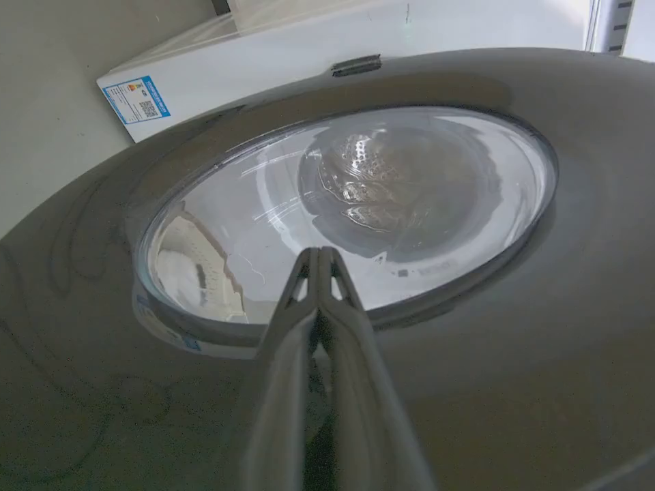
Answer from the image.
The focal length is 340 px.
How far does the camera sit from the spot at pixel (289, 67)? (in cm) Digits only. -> 53.6
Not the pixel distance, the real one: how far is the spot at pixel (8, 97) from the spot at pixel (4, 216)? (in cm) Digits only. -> 16.7
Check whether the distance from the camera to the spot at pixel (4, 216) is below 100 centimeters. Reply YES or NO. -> YES
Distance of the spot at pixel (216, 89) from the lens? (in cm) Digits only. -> 57.9
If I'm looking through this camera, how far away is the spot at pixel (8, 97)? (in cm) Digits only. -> 43.8
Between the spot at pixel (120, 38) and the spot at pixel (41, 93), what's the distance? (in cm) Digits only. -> 19.9
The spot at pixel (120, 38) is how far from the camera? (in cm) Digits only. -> 59.3
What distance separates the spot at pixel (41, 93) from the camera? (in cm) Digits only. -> 47.7
